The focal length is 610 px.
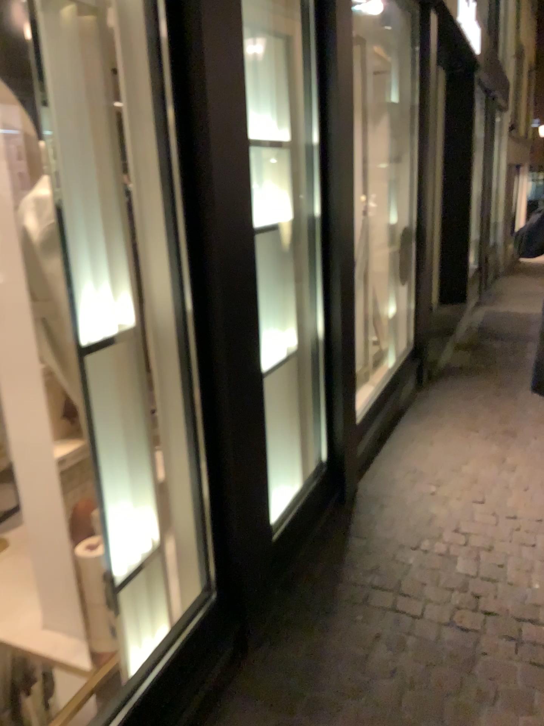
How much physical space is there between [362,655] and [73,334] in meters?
1.28

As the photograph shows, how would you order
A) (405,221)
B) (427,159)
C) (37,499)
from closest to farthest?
(37,499)
(405,221)
(427,159)

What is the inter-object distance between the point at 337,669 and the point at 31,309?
1485 mm

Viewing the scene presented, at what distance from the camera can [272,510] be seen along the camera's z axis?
2461mm

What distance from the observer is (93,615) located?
7.17ft

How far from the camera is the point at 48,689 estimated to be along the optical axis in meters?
1.85

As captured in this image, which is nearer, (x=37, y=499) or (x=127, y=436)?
(x=127, y=436)

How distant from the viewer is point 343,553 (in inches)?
95.9

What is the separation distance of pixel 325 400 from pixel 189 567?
1.05m

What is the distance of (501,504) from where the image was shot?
9.18ft

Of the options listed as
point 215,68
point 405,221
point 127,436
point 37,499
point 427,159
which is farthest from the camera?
point 427,159

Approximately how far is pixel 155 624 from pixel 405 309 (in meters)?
3.13

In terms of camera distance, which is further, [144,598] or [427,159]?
[427,159]

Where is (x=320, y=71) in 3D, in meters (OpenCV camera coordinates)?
(0.19, -1.09, 2.33)

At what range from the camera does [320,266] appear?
253 centimetres

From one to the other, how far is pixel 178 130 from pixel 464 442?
271 centimetres

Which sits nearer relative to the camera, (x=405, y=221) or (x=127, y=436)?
(x=127, y=436)

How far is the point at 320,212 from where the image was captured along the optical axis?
2.45 m

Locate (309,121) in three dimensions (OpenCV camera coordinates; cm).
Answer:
(15, -89, 234)

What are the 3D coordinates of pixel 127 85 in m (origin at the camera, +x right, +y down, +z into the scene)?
(-0.36, -0.67, 1.52)

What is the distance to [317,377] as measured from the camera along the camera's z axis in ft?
8.70

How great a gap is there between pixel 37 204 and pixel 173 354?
2.28 feet

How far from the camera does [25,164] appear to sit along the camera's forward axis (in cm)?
182
